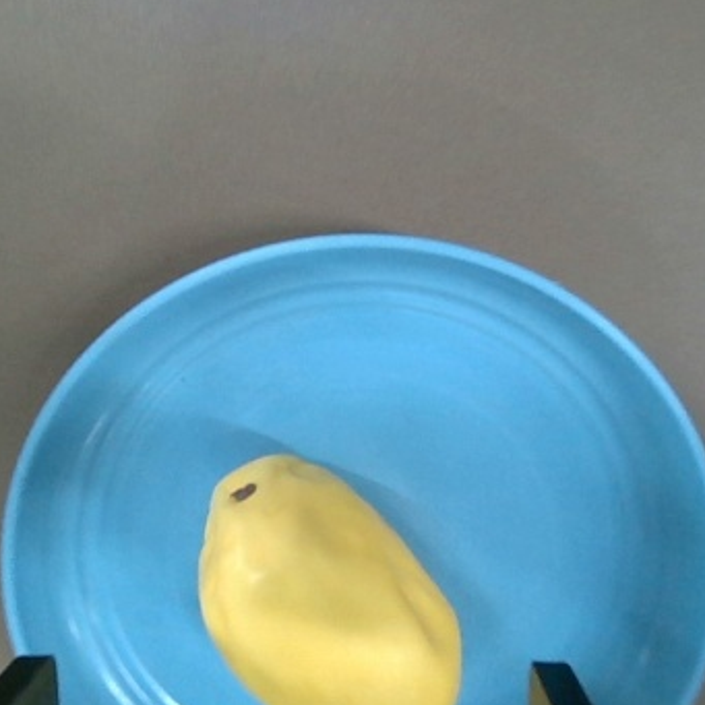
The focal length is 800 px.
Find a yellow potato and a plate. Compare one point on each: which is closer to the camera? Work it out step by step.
Yellow potato: at (327, 617), depth: about 18.2 cm
Plate: at (519, 441), depth: about 22.4 cm
Comparison: 18.2 < 22.4
Closer: yellow potato
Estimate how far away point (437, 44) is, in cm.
20.8
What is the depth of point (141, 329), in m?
0.212
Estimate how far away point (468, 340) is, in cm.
21.8
